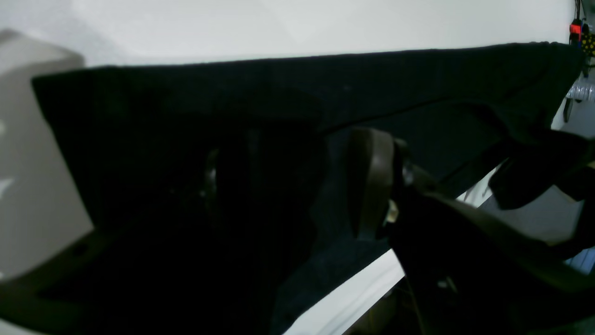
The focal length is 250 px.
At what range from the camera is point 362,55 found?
16.8cm

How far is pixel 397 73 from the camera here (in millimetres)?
188

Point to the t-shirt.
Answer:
(325, 79)

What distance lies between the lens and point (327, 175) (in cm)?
15.9

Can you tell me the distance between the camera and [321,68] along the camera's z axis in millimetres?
151
